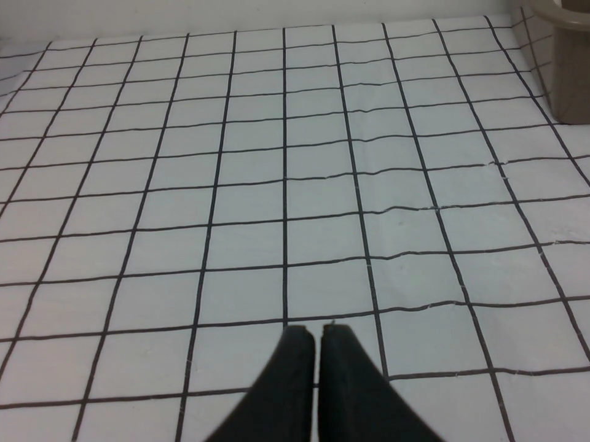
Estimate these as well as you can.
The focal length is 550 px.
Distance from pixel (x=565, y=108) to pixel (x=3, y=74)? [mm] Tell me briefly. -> Around 480 millimetres.
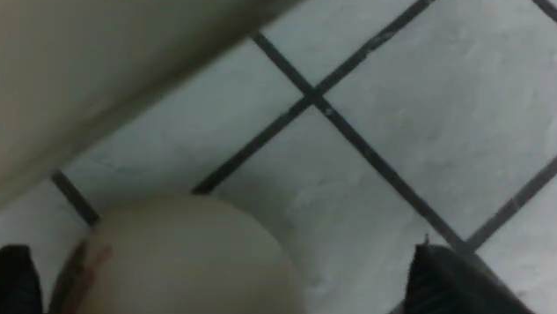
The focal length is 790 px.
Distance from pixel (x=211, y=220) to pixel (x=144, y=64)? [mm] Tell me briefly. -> Around 66 millimetres.
